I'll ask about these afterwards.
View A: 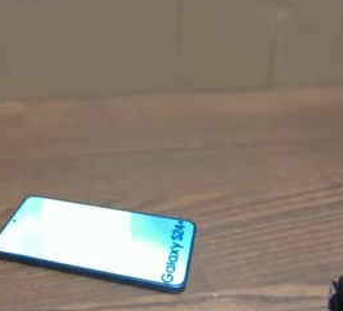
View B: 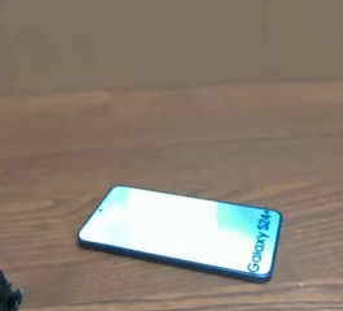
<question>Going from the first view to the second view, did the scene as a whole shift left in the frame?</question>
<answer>No.</answer>
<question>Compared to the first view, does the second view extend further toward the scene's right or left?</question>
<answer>Left.</answer>
